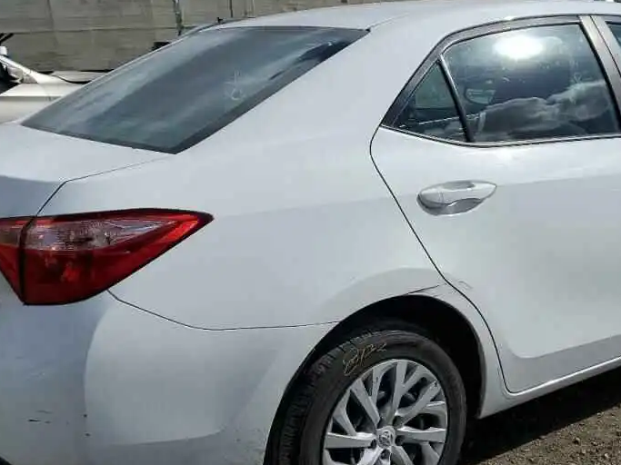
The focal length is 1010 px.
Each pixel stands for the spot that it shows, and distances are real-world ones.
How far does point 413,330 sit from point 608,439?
4.04ft

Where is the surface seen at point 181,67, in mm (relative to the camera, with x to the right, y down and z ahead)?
(-440, -564, 3566)

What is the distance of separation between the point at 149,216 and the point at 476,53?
1349 millimetres

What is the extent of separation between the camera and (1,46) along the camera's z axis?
36.4 ft

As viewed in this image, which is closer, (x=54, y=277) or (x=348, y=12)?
(x=54, y=277)

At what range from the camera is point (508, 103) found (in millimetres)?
3392

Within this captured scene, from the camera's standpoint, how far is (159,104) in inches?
129

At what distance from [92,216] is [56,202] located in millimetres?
106

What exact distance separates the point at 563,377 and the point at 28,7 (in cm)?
2564

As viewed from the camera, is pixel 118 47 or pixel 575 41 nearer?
pixel 575 41

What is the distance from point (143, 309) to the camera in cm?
259

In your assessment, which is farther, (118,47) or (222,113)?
(118,47)

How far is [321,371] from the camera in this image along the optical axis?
283cm

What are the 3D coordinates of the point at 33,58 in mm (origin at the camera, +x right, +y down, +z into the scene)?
(-7072, -4426, 26906)

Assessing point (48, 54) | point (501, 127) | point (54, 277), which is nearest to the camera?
point (54, 277)

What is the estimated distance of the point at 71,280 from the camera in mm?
2588

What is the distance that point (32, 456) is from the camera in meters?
2.68

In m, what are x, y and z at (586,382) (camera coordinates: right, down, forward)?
(1.23, 0.67, 4.37)

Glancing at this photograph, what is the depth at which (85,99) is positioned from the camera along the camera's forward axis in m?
3.68

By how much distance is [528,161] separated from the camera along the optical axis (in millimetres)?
3306

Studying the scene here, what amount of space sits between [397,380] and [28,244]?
1.13 m

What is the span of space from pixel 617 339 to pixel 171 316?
1.81m

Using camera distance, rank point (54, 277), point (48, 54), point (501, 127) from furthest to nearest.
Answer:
1. point (48, 54)
2. point (501, 127)
3. point (54, 277)
